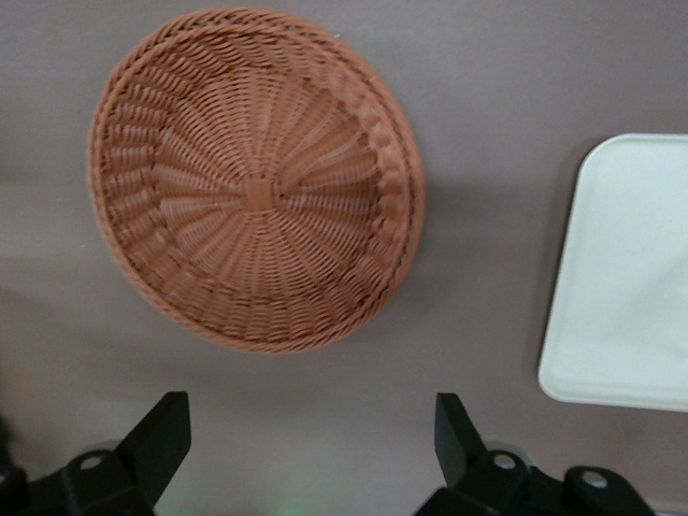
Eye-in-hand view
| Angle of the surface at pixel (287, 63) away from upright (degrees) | 30 |
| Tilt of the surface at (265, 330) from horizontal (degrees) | 55 |
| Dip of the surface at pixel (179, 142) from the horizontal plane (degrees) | 9 |
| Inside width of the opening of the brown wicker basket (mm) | 272 |
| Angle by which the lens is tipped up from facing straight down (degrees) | 21 |
